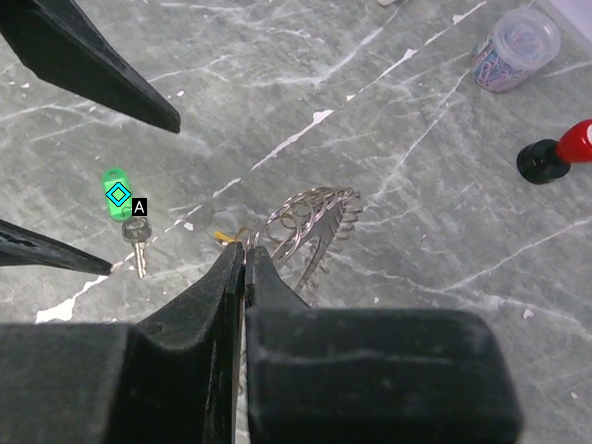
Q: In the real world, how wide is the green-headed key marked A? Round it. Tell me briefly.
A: The green-headed key marked A: about 0.02 m.
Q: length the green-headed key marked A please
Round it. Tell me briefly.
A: I'd guess 0.05 m.
